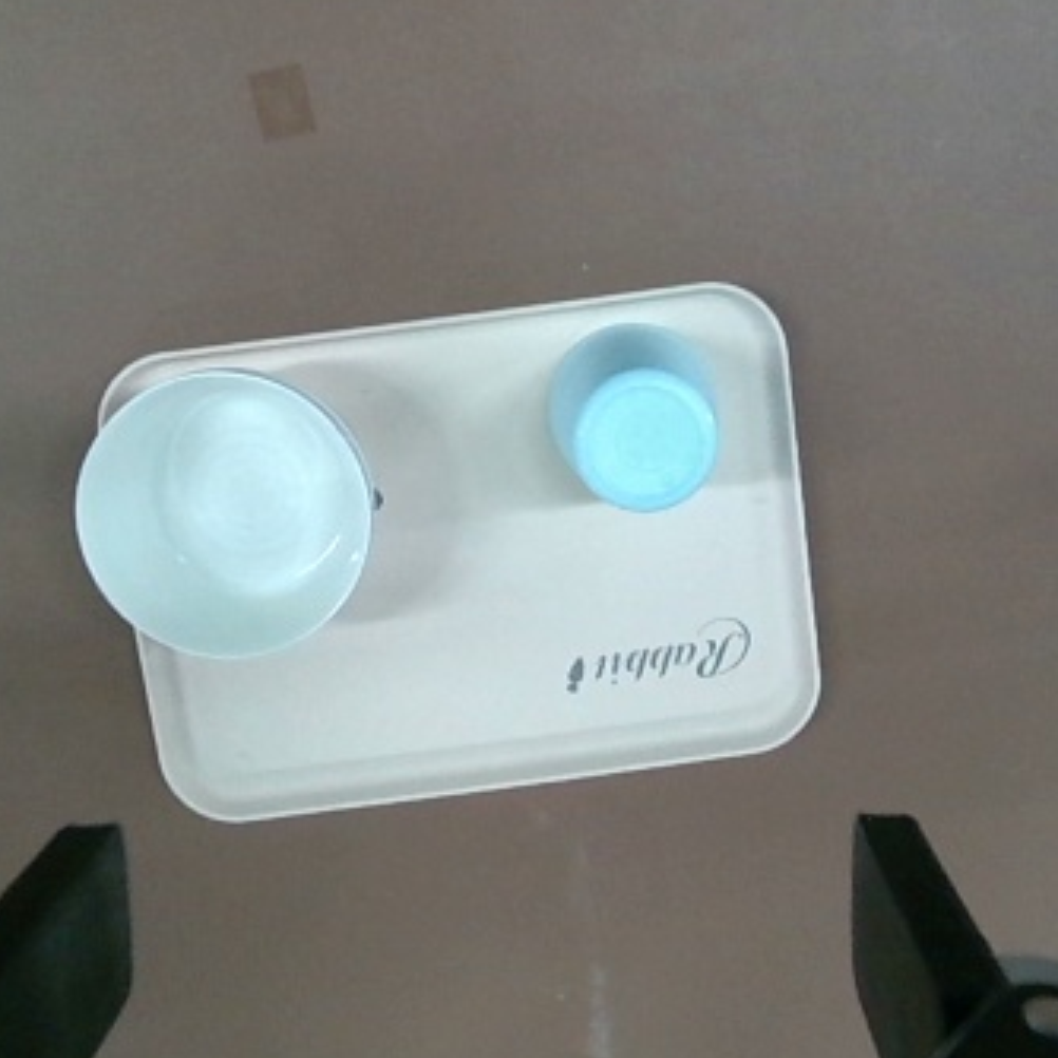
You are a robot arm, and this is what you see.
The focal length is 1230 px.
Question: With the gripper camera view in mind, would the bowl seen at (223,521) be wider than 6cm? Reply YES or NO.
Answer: YES

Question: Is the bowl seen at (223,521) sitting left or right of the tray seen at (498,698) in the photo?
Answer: left

